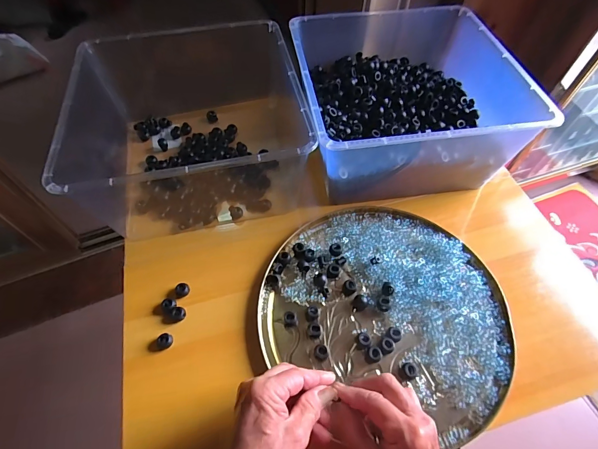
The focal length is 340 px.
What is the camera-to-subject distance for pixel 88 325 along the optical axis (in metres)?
1.063

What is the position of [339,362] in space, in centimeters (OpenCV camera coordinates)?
(4.7, 15.7, 38.9)

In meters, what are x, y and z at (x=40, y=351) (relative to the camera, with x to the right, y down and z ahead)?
(-0.744, 0.366, 0.979)

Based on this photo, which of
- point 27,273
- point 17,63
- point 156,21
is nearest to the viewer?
point 27,273

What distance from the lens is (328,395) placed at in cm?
32.3

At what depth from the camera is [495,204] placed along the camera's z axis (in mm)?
555

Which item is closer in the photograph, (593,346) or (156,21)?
(593,346)

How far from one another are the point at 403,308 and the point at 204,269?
0.868 ft

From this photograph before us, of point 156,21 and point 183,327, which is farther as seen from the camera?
point 156,21

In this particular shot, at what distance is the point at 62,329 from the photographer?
1010mm

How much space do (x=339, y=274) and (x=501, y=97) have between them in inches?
13.88

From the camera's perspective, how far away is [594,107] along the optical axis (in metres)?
0.815

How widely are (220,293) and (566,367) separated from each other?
1.393ft

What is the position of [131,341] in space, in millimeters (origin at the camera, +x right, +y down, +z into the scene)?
(-200, 139, 405)

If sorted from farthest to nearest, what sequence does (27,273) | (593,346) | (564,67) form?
(27,273) > (564,67) > (593,346)

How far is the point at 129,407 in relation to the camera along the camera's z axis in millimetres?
365

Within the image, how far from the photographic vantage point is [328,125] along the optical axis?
1.663 ft

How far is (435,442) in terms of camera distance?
0.283 meters

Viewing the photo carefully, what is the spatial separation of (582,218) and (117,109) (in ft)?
4.435

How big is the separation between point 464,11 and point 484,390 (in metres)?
0.568

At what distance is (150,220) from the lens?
1.647 feet

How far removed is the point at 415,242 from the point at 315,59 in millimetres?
358
